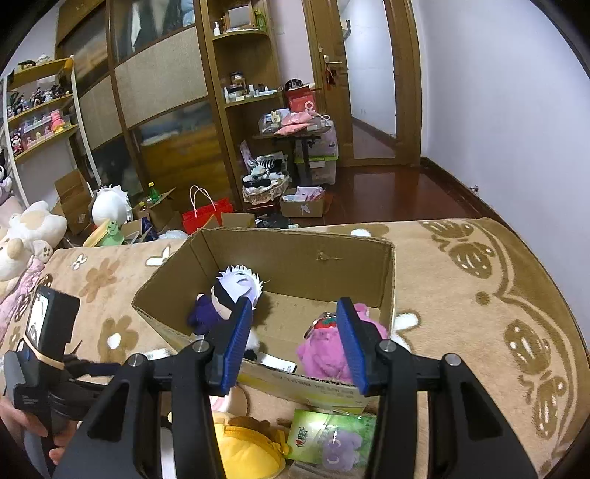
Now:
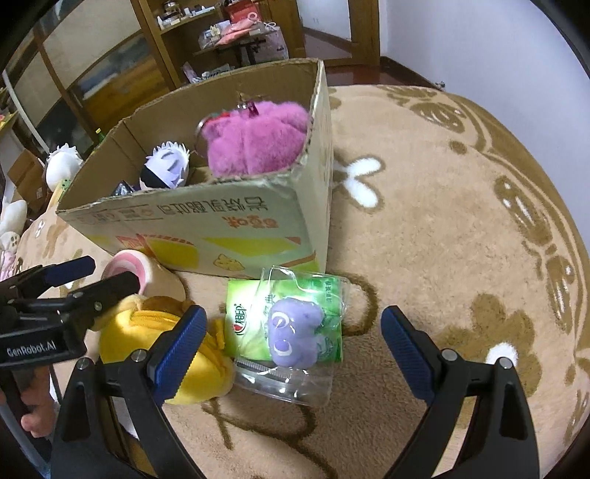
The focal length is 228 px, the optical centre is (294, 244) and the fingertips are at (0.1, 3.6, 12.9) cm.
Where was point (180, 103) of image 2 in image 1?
[263, 239]
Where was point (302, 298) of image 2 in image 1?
[350, 430]
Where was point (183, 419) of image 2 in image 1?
out of view
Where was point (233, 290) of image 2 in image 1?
[298, 417]
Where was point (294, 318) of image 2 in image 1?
[345, 443]
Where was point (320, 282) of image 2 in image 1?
[362, 420]
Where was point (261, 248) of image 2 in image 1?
[330, 400]
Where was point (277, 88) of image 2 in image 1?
[352, 255]
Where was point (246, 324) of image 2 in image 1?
[306, 440]
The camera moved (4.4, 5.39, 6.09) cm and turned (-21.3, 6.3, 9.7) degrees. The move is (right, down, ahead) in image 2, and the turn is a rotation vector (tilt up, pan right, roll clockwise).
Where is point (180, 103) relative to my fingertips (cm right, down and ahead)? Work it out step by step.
Match in image 1: (263, 239)
Lens distortion: too large to triangulate
Depth by eye ≈ 17.7 cm
Right of the camera ≈ -11.6 cm
Down from the camera ≈ -14.3 cm
Offset = (right, down, depth) - fingertips = (-11.6, -14.3, 17.7) - (0.1, 3.6, 12.9) = (-11.7, -17.9, 4.8) cm
Is that point where the fingertips would close? no
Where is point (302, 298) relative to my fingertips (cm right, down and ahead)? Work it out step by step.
Match in image 1: (350, 430)
Lens distortion: too large to triangulate
Depth by eye ≈ 12.7 cm
Right of the camera = (x - centre x) × depth / focal length = (302 - 294) × 12.7 / 228 = 0.4 cm
Down from the camera = (y - centre y) × depth / focal length = (298 - 244) × 12.7 / 228 = 3.0 cm
Offset = (right, down, depth) - fingertips = (0.4, 3.0, 12.7) - (0.1, 3.6, 12.9) = (0.3, -0.6, -0.2) cm
Is that point where the fingertips would close? yes
